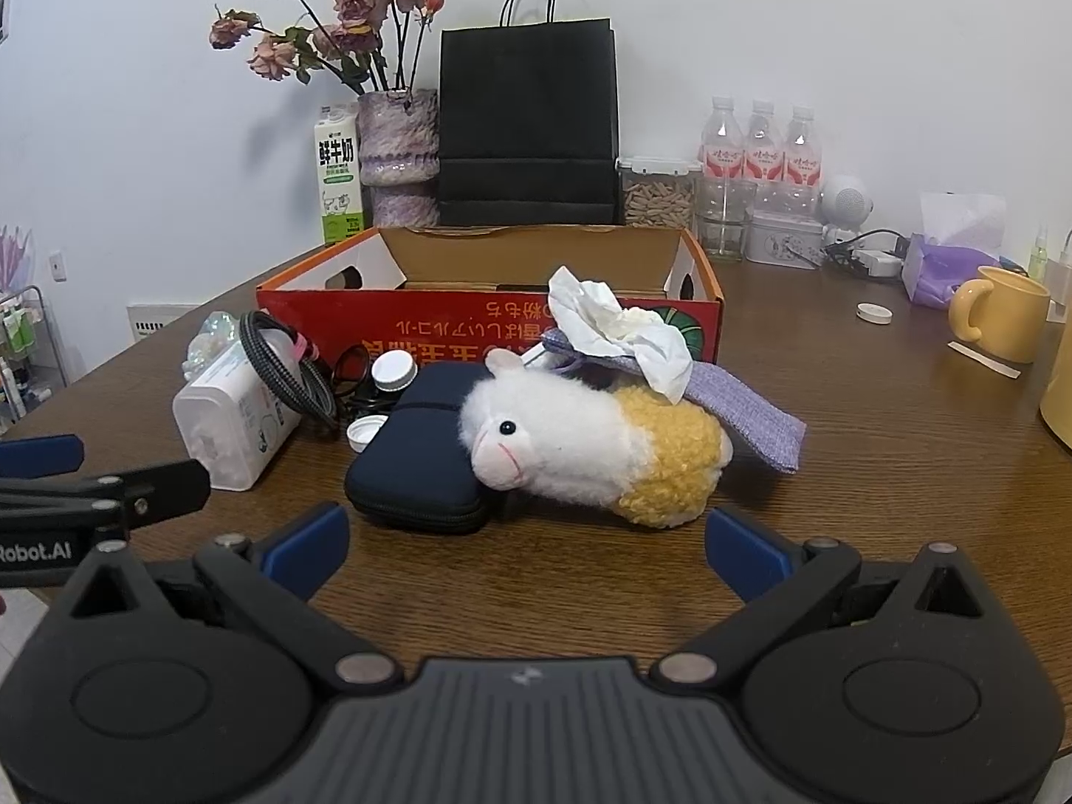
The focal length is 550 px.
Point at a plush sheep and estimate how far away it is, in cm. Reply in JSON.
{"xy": [640, 455], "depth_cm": 22.2}
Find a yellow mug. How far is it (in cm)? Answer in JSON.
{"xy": [1001, 328], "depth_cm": 40.4}
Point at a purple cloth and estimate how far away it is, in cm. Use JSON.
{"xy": [768, 429], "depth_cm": 24.0}
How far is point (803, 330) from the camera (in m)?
0.471
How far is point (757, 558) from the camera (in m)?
0.104
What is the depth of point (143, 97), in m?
0.922
